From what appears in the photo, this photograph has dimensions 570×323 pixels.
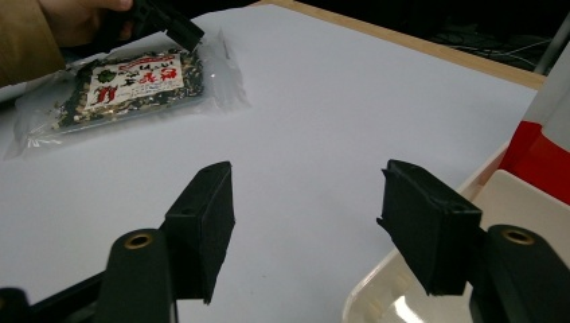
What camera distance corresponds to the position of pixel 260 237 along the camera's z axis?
22.7cm

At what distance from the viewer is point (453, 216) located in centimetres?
6.7

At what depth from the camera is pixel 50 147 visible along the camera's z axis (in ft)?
1.055

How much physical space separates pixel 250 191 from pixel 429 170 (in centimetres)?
16.0

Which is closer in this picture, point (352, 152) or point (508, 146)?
point (508, 146)

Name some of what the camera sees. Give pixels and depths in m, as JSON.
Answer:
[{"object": "bag", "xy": [127, 88], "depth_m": 0.370}]

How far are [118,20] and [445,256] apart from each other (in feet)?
1.460

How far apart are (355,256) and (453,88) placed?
24.8cm

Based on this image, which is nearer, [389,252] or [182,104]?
[389,252]

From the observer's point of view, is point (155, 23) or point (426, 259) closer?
point (426, 259)

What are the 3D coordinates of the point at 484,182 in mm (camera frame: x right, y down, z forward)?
(136, 14, 198)

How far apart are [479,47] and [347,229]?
194.0 centimetres

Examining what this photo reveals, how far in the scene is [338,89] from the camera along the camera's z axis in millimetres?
355

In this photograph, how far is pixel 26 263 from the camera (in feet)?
0.748

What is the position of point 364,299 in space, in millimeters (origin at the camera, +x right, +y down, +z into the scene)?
(42, 71, 151)

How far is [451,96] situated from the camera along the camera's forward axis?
1.080 feet

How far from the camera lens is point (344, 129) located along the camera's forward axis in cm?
30.4

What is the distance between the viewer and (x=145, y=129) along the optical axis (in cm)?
33.2
